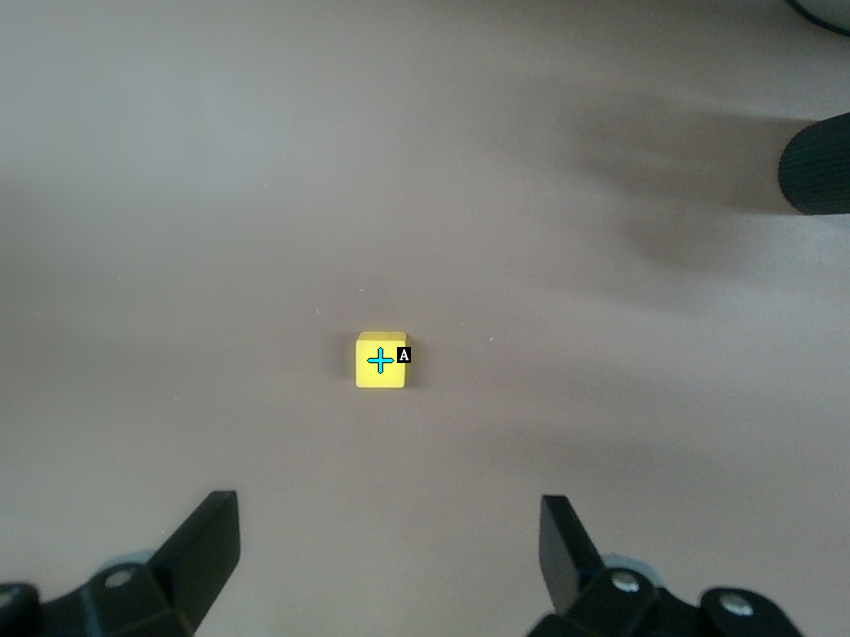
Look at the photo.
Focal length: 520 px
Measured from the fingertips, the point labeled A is 36.0 cm away.
